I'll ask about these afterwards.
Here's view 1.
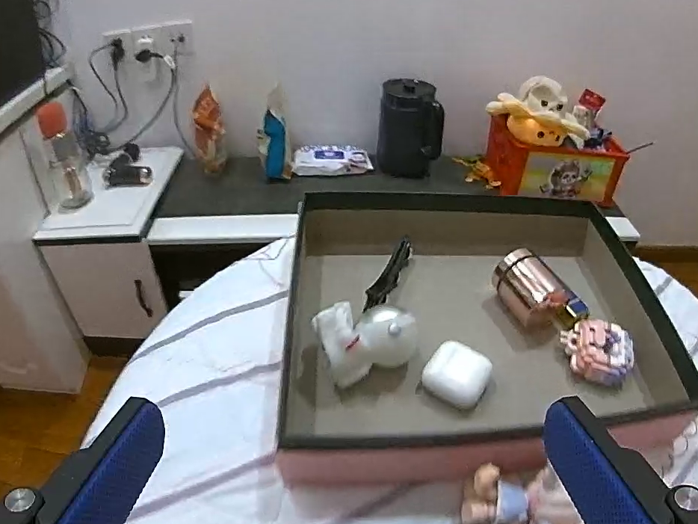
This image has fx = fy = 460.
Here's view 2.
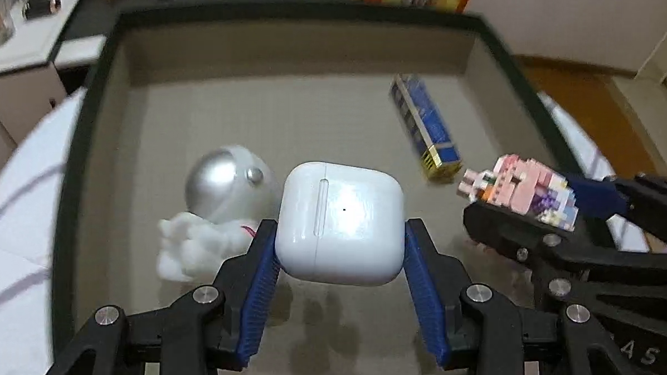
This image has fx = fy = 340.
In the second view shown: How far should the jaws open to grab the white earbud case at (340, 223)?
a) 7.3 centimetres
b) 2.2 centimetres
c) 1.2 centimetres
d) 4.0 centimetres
d
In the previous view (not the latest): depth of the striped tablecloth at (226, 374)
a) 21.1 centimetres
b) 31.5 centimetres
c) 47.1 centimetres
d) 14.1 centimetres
b
